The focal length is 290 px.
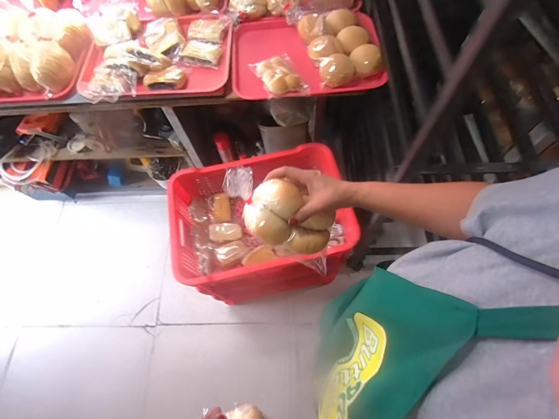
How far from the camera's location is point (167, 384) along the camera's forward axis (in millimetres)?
1133

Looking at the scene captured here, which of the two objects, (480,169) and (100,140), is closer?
(480,169)

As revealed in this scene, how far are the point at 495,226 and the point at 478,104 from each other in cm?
100.2

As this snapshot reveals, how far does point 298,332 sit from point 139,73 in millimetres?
1060

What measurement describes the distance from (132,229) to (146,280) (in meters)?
0.304

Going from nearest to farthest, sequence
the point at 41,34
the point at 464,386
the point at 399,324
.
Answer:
the point at 464,386 → the point at 399,324 → the point at 41,34

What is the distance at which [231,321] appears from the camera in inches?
46.96

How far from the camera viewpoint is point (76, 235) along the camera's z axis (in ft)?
4.793

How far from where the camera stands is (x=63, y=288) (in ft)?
4.314

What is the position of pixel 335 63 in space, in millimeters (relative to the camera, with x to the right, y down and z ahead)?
(142, -368, 724)

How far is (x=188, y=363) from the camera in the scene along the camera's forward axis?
1.150 m

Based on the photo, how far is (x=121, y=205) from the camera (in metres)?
1.497

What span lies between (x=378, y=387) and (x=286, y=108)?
0.940 metres

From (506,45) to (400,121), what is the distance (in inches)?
17.95

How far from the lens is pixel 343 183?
449 millimetres

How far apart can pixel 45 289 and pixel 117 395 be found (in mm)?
596

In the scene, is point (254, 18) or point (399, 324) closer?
point (399, 324)

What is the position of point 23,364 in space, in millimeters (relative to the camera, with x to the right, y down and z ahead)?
(-999, 604, 1122)

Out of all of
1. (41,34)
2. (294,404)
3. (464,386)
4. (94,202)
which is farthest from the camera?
(94,202)

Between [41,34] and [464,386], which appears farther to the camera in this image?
[41,34]

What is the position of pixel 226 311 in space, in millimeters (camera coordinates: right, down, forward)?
(-223, 433, 1217)

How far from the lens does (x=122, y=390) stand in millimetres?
1125

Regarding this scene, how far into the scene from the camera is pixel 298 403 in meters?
1.094
